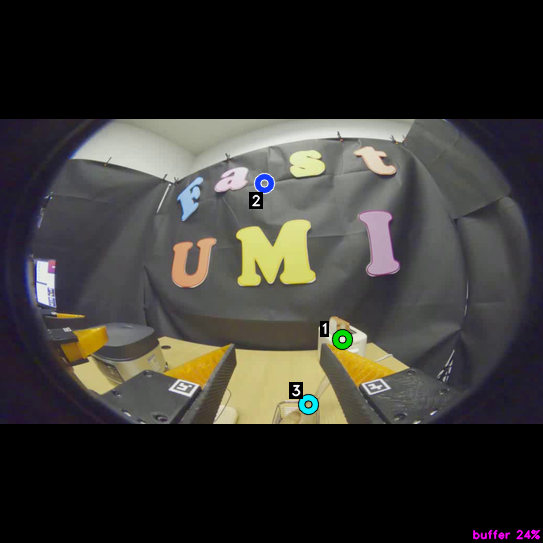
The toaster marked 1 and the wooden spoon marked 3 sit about twenty-three centimetres from each other.
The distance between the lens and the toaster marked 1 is forty centimetres.
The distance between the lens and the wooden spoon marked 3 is twenty-one centimetres.
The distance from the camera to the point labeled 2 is eighty-six centimetres.
